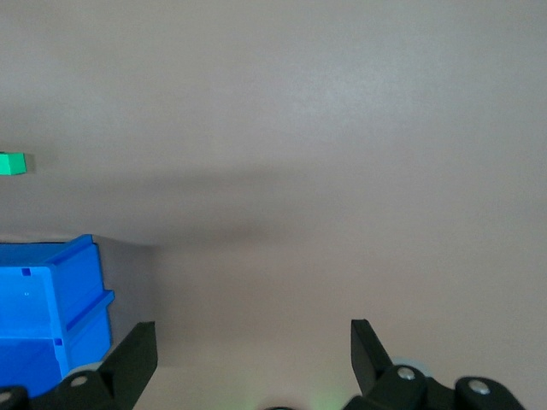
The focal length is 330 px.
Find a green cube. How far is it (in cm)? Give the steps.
Position in the image: (13, 163)
Edge pixels: (13, 153), (13, 174)
Span in the image = 174 − 153 = 21 px
True span ≈ 3.7 cm
Distance from the camera = focal length × true span ÷ span in the image = 330 × 3.7 ÷ 21 = 58.1 cm
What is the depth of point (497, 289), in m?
0.60
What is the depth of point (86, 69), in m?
0.55
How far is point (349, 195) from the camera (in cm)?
57.4
